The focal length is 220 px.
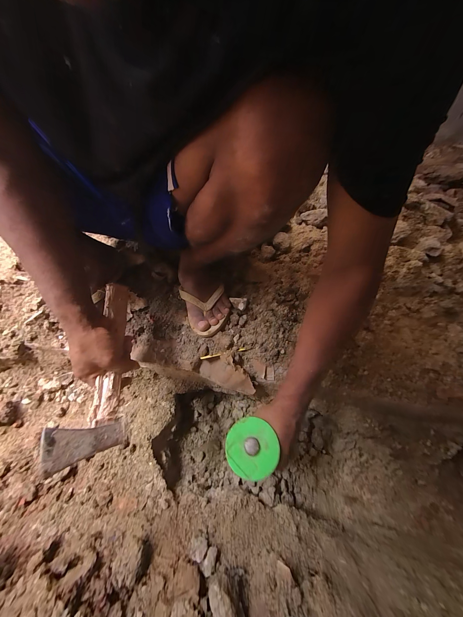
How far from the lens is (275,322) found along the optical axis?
19.15 inches

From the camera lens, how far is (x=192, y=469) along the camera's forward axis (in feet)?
1.77

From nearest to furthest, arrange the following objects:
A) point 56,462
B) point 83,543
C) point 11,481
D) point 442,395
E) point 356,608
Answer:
point 56,462 → point 356,608 → point 83,543 → point 11,481 → point 442,395

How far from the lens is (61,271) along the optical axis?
300 mm

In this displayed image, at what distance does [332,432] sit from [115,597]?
53.4cm

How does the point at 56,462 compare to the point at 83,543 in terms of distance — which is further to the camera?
the point at 83,543

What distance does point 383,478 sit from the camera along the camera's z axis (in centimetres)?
58.1

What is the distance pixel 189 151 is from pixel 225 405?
0.58 meters

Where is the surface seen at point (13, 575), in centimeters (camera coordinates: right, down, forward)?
(-31.9, 39.1, 31.8)

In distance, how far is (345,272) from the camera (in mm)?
301

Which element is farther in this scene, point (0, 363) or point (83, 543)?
point (0, 363)

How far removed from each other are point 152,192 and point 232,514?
23.16 inches

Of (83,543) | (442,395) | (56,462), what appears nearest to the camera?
(56,462)

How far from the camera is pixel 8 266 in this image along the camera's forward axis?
0.54 m

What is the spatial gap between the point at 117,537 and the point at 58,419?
27.5 centimetres

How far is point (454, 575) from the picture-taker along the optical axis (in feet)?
1.34

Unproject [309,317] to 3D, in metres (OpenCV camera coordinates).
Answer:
(0.126, 0.015, 0.349)

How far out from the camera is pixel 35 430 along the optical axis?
1.591 ft

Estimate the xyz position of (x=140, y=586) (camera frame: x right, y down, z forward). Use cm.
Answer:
(-13.5, 41.2, 32.1)

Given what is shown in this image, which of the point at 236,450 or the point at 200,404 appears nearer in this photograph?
the point at 236,450

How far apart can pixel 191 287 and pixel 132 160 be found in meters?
0.29

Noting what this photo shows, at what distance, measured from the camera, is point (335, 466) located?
0.59 m

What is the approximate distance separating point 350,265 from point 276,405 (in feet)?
0.77
